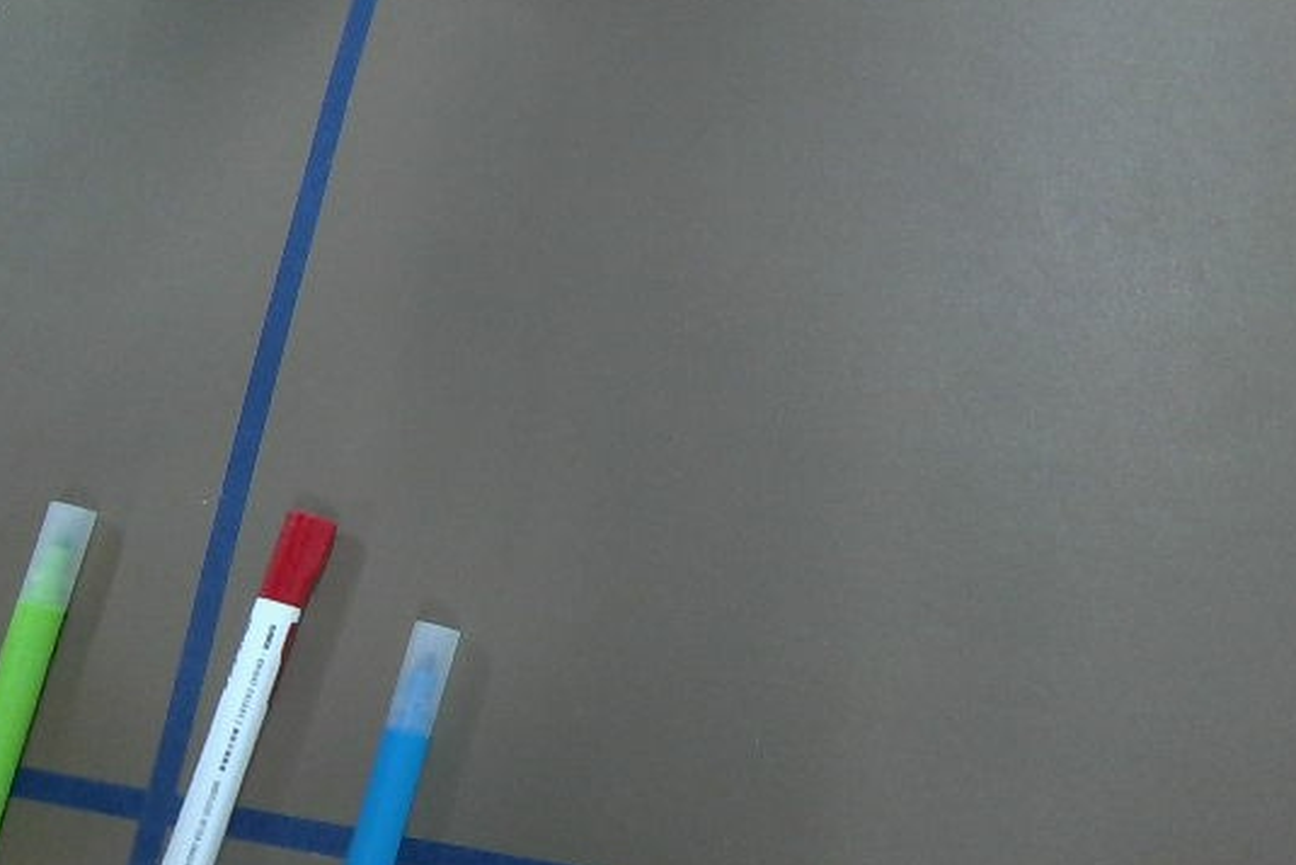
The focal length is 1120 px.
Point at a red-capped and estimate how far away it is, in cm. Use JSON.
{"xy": [306, 541], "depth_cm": 37.8}
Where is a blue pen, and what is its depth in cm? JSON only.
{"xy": [420, 691], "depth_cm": 36.1}
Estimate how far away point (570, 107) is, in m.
0.421
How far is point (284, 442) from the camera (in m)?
0.399
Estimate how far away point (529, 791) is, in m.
0.360
